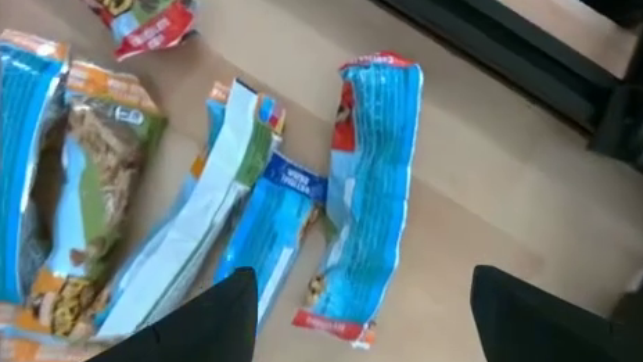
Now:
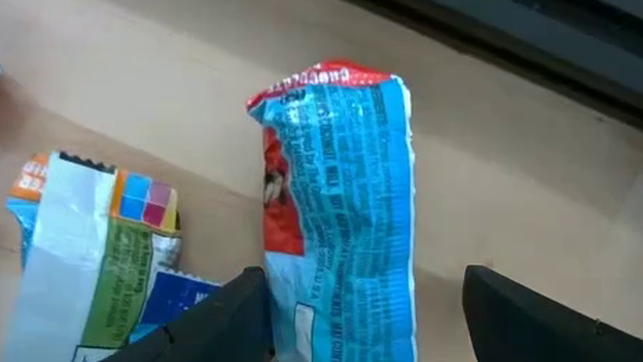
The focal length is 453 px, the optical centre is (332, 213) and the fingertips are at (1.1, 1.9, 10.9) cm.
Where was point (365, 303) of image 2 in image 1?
[384, 176]
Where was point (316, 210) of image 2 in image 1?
[366, 127]
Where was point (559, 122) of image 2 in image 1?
[504, 104]
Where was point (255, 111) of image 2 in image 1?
[343, 72]
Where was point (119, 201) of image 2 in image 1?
[259, 111]
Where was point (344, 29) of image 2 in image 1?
[393, 34]
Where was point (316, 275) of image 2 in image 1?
[360, 161]
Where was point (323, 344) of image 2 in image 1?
[358, 196]
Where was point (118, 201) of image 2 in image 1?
[258, 110]
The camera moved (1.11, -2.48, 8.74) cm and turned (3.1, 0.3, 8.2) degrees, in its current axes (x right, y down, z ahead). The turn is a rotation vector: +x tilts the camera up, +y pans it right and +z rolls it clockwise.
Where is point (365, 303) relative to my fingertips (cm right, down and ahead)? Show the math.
Same point in image 1: (384, 176)
Lens distortion: small
Corrected for the turn = (384, 176) rotated by (-3.1, -0.3, -8.2) degrees = (377, 194)
Parallax in y = 194 - 303 = -109 px
Pixels from centre = 194 - 213 = -19 px
Depth = (focal length * move down - pixels from centre * move ahead) / parallax = (453 * (-2.48) - (-19) * 8.74) / (-109) = (-1123.44 - (-166.06)) / (-109) = -957.38 / (-109) = 8.8 cm
Right of the camera = (x - centre x) * depth / focal length = (365 - 332) * 8.8 / 453 = 0.6 cm
Down from the camera = (y - centre y) * depth / focal length = (303 - 213) * 8.8 / 453 = 1.7 cm
Offset = (right, down, depth) - fingertips = (0.6, 1.7, 8.8) - (1.1, 1.9, 10.9) = (-0.5, -0.2, -2.1) cm
Between the fingers? yes
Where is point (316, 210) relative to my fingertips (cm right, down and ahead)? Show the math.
Same point in image 1: (366, 127)
Lens distortion: small
Corrected for the turn = (366, 127) rotated by (-3.1, -0.3, -8.2) degrees = (353, 148)
Parallax in y = 148 - 210 = -62 px
Pixels from centre = 148 - 213 = -65 px
Depth = (focal length * move down - pixels from centre * move ahead) / parallax = (453 * (-2.48) - (-65) * 8.74) / (-62) = (-1123.44 - (-568.1)) / (-62) = -555.34 / (-62) = 9.0 cm
Right of the camera = (x - centre x) * depth / focal length = (316 - 332) * 9.0 / 453 = -0.3 cm
Down from the camera = (y - centre y) * depth / focal length = (210 - 213) * 9.0 / 453 = -0.1 cm
Offset = (right, down, depth) - fingertips = (-0.3, -0.1, 9.0) - (1.1, 1.9, 10.9) = (-1.4, -2.0, -1.9) cm
Between the fingers? no
